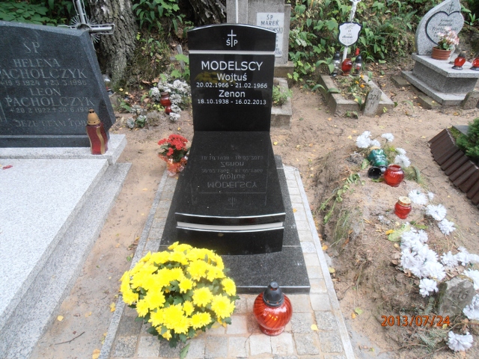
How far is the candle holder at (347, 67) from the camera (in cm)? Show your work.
Endpoints: (347, 58), (346, 75)
Actual size ≈ 25.3 cm
Size in the image = sqrt((347 - 346)^2 + (75 - 58)^2) = 17 px
Focal length ≈ 330 px
Depth = focal length * actual size / size in the image = 330 * 25.3 / 17 = 491.1 cm
